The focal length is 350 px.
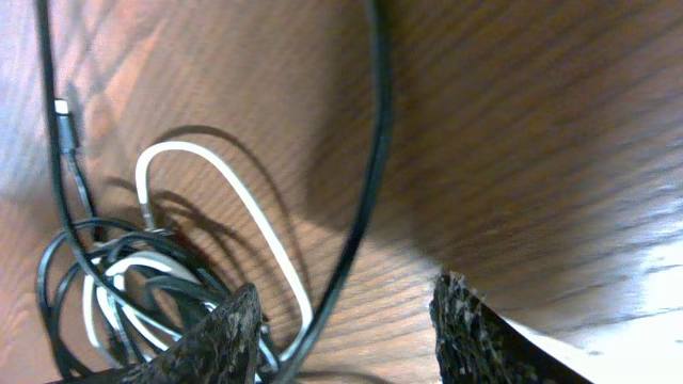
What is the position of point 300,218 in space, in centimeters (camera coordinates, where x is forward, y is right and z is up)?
(12.2, -1.3, -1.0)

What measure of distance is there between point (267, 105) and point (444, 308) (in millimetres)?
82

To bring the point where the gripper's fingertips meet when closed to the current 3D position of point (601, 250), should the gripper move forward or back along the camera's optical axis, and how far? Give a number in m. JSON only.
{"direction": "back", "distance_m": 0.017}

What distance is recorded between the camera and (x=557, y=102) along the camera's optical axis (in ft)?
0.240

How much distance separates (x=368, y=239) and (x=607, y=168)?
0.064 metres

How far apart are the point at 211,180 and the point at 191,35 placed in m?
0.054

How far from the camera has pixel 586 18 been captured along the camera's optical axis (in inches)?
2.63

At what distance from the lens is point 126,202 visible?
0.602 feet

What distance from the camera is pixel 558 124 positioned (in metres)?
0.074

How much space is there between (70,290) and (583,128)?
0.349 metres

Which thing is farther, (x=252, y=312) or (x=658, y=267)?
(x=252, y=312)

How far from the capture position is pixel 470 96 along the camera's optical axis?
8.2 cm

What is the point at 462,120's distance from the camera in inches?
3.32

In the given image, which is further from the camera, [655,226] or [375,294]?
[375,294]

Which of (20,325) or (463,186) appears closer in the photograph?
(463,186)

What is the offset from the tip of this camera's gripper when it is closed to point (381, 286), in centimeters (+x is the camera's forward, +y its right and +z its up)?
(1.8, 1.4, 0.4)

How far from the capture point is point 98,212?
0.674 feet

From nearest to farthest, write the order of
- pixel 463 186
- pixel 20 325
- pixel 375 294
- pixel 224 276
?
pixel 463 186, pixel 375 294, pixel 224 276, pixel 20 325

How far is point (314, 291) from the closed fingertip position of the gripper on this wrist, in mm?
36

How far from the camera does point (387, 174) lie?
0.325 ft

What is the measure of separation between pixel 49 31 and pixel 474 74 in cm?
20.3

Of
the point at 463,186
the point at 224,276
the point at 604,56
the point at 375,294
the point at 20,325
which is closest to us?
the point at 604,56

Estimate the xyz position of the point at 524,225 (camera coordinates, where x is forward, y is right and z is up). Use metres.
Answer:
(0.084, 0.045, -0.009)

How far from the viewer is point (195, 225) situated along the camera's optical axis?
156 millimetres

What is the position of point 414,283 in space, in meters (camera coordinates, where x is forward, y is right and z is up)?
(0.106, 0.023, -0.028)

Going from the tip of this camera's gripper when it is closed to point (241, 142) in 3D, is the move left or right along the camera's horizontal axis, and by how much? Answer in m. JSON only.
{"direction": "left", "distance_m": 0.035}
